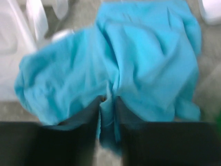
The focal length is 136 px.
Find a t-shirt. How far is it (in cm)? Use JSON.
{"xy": [137, 52], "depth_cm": 16.2}
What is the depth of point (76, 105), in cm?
21.6
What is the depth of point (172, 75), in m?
0.161
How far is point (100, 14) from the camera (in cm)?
23.7
